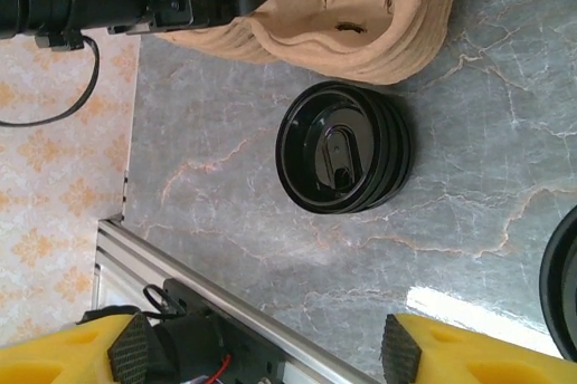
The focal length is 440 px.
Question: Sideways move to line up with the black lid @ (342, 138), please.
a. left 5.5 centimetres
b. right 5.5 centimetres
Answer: b

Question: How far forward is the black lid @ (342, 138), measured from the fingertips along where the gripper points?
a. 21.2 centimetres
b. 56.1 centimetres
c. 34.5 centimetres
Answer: a

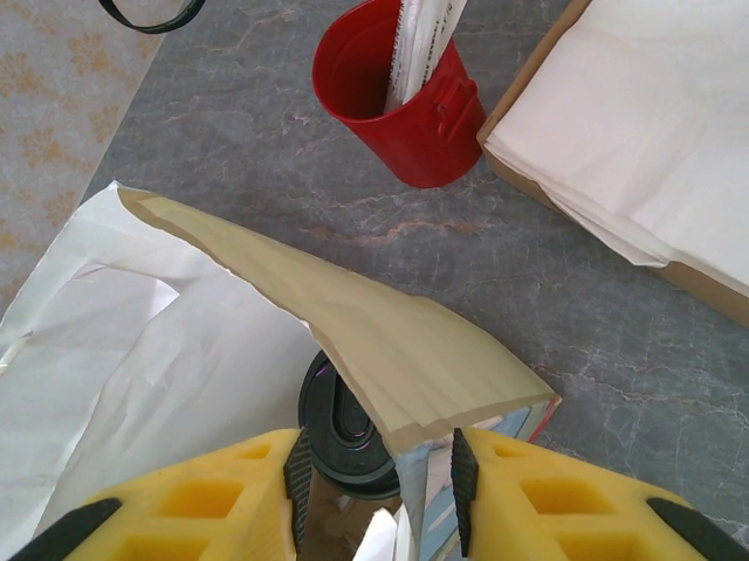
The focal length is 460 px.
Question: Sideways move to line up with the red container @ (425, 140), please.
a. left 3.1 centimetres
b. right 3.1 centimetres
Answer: b

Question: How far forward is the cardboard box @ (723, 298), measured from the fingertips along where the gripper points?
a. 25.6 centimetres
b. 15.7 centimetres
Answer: b

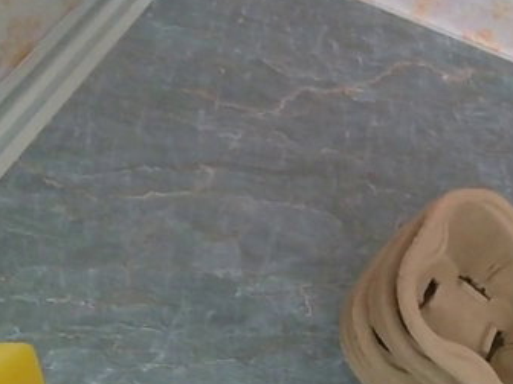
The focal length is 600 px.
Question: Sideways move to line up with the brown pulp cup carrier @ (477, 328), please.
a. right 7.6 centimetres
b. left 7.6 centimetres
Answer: a

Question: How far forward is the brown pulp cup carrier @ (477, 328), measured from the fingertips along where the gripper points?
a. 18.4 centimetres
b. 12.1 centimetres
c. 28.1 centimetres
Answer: a

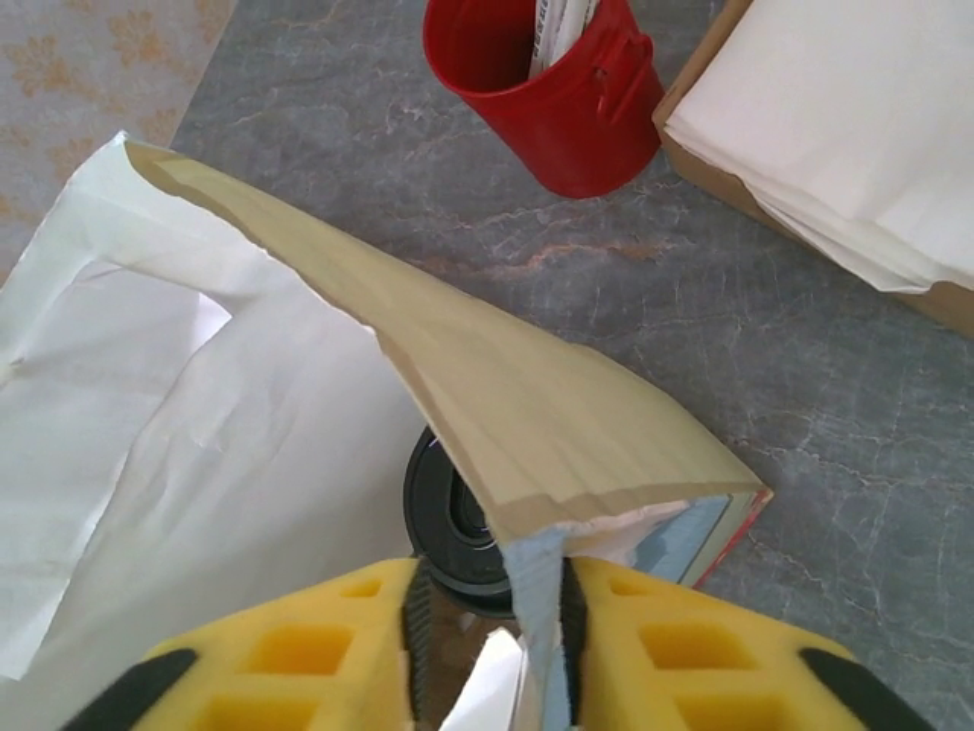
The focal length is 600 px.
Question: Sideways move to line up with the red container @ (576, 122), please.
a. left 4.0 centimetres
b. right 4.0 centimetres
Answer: b

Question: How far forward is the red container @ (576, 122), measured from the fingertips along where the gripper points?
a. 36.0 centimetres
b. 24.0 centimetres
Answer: b

